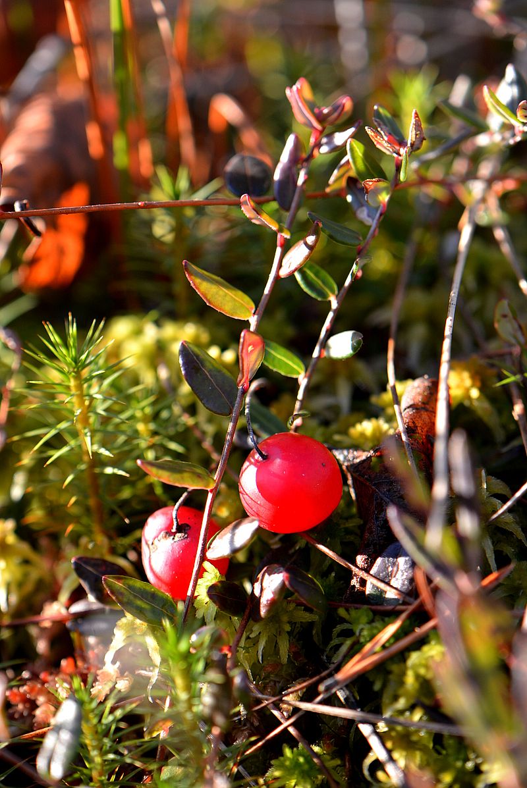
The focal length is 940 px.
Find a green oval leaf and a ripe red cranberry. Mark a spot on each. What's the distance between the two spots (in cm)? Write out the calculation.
Green oval leaf: pixel (178, 473), depth ≈ 10.3 cm
Ripe red cranberry: pixel (290, 483), depth ≈ 10.4 cm
Offset across the image ≈ 1.3 cm
Depth offset = 10.4 - 10.3 = 0.1 cm
Total distance = √(offset across the image² + depth offset²) = √(1.3² + 0.1²) = 1.3 cm
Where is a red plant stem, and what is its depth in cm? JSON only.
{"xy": [240, 392], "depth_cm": 10.9}
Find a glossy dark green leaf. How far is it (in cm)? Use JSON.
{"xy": [60, 741], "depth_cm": 9.3}
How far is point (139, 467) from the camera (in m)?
0.129
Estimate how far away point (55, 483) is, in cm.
13.6
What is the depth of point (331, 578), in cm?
11.2
